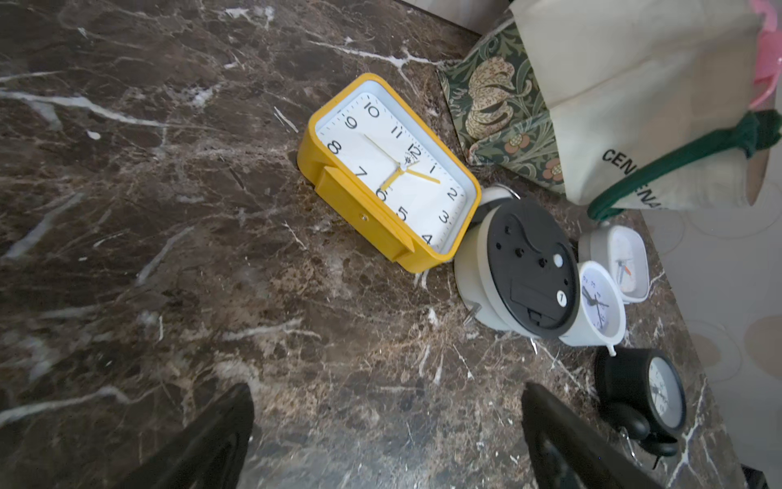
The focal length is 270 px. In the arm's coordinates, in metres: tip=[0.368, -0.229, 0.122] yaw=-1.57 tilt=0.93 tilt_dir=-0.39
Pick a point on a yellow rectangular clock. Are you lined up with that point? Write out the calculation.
Yellow rectangular clock: at (378, 165)
Spot straight below the gripper: (313, 378)
Error right in the picture ≈ 0.031 m
Error up in the picture ≈ 0.150 m
Picture right, in the arm's axes = (cos(yaw), sin(yaw)) = (cos(-1.57), sin(-1.57)) = (0.001, -1.000)
Picture up, in the arm's axes = (-sin(yaw), cos(yaw)) = (1.000, 0.001)
Move = error right × picture right + error up × picture up = 0.031 × (0.001, -1.000) + 0.150 × (1.000, 0.001) = (0.150, -0.031) m
New position = tip + move = (0.368, -0.229) + (0.150, -0.031) = (0.518, -0.260) m
Length of the move = √(0.150² + (-0.031)²) = 0.153 m
Lined up (within 0.02 m)? 0.153 ≥ 0.02, so no
